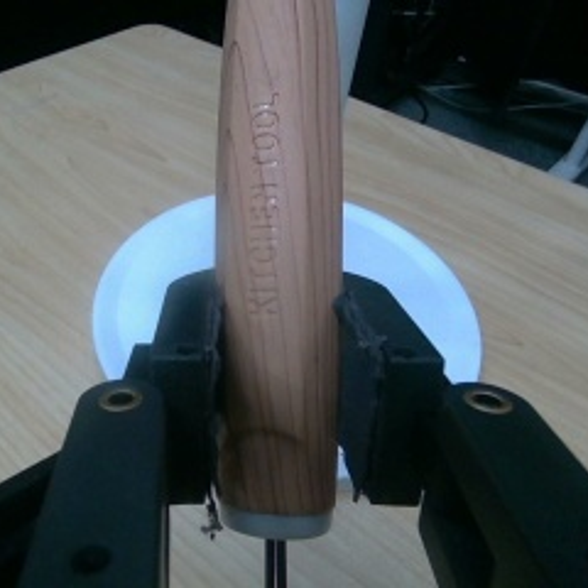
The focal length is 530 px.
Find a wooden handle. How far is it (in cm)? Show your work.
Position in the image: (282, 246)
Endpoints: (217, 268), (342, 269)
Span in the image = √((342 - 217)² + (269 - 268)²) = 125 px
Actual span ≈ 2.2 cm
Distance = focal length · actual span / span in the image = 530 · 2.2 / 125 = 9.3 cm
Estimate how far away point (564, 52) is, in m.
1.753
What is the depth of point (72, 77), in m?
0.520
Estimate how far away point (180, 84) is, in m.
0.512
